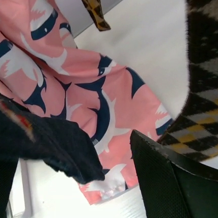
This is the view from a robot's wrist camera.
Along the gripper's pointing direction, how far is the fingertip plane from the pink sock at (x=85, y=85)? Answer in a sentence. The along-axis distance from the fingertips to the pink sock at (x=85, y=85) works out to 18.7 cm.
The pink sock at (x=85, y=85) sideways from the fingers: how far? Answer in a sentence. Measured sideways from the fingers, the position of the pink sock at (x=85, y=85) is 1.4 cm to the right.
